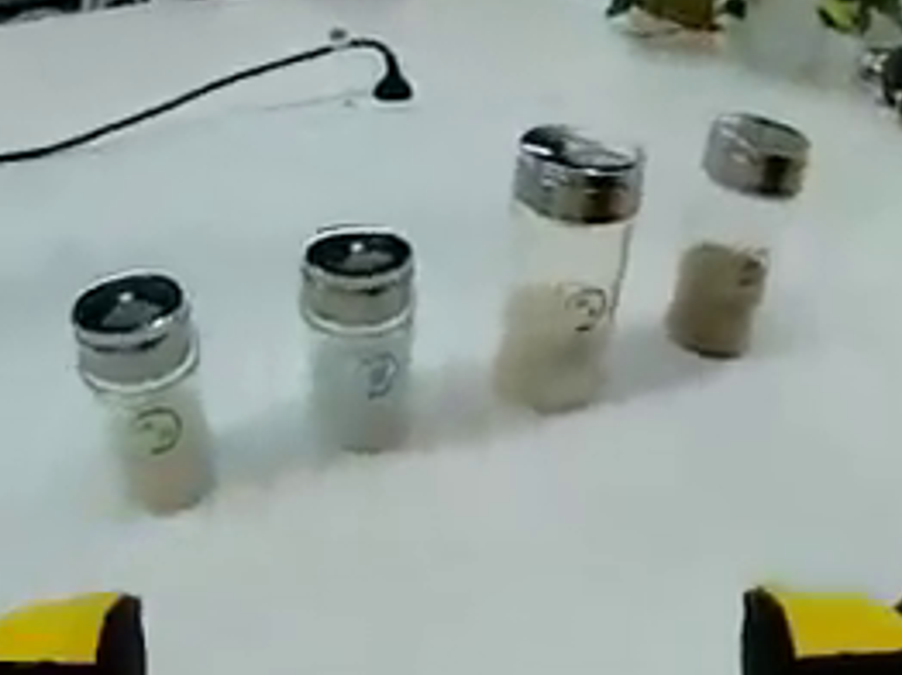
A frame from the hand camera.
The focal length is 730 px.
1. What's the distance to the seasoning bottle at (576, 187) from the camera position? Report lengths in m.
0.281 m
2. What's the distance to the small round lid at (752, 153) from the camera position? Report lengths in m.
0.327 m
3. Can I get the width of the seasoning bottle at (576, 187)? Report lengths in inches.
1.8 in
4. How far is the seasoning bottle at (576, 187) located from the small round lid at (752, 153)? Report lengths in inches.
4.3 in
